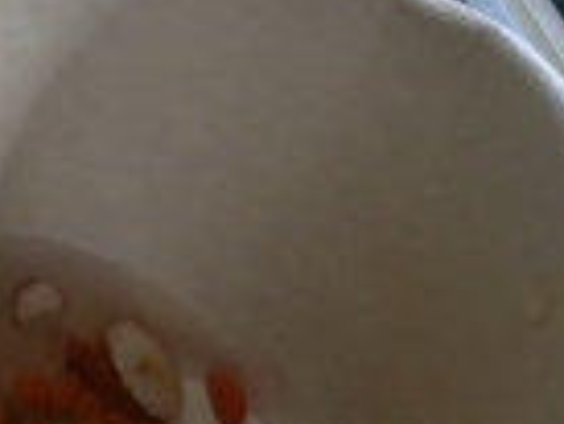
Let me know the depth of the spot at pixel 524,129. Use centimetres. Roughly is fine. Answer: The camera is 9cm from the spot at pixel 524,129.
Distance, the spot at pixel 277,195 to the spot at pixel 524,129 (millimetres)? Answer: Estimated: 43mm.
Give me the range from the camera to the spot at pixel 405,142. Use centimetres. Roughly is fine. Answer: Approximately 11cm.
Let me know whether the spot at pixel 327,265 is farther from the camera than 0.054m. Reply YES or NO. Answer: YES
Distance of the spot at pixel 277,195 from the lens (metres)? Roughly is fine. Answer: About 0.13m.
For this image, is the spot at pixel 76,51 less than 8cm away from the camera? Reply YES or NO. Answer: NO
